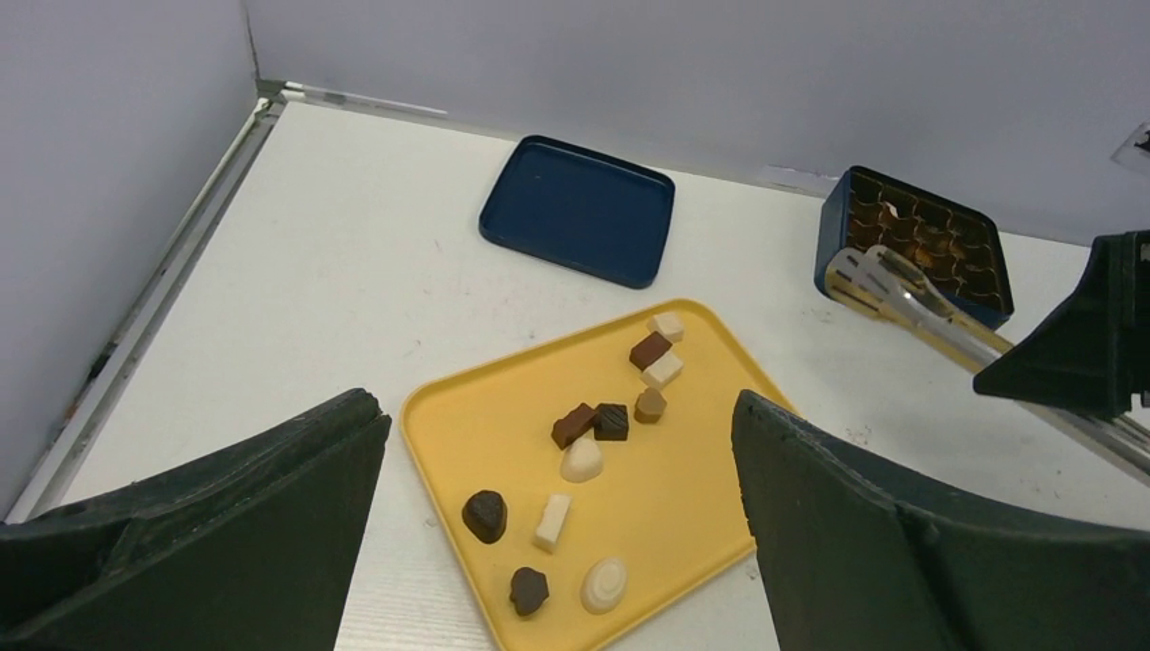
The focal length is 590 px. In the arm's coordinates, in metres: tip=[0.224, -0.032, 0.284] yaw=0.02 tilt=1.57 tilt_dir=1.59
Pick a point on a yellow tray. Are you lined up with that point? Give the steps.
Yellow tray: pixel (657, 516)
Going straight down, the gripper lands at: (469, 637)
Offset right in the picture ≈ 0.128 m
Offset up in the picture ≈ 0.088 m
Picture right, in the arm's axes = (cos(yaw), sin(yaw)) = (cos(0.02), sin(0.02)) = (1.000, 0.020)
Picture up, in the arm's axes = (-sin(yaw), cos(yaw)) = (-0.020, 1.000)
Move = offset right × picture right + offset up × picture up = 0.128 × (1.000, 0.020) + 0.088 × (-0.020, 1.000) = (0.126, 0.091) m
Target = tip + move = (0.224, -0.032) + (0.126, 0.091) = (0.350, 0.059) m
Length of the move = √(0.126² + 0.091²) = 0.155 m
Lined up (within 0.02 m)? 0.155 ≥ 0.02, so no
